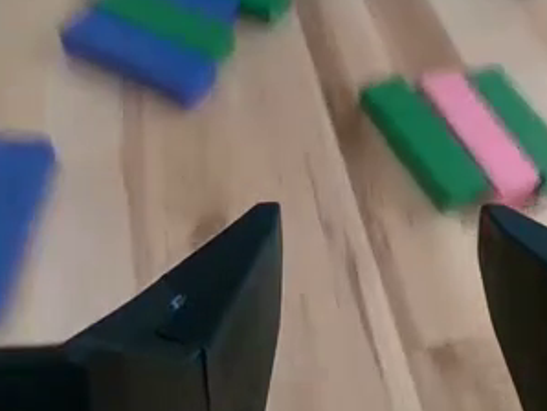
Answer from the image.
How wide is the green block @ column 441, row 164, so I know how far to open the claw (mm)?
I'd put it at 29 millimetres.
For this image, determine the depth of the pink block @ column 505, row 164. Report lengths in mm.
Roughly 274 millimetres from the viewpoint.
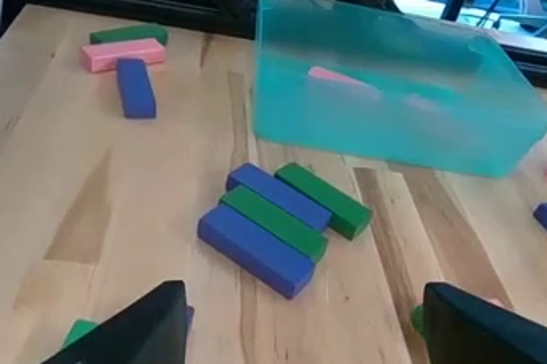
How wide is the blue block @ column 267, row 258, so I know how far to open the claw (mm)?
I'd put it at 26 millimetres.
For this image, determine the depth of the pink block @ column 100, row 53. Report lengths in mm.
Roughly 467 millimetres from the viewpoint.
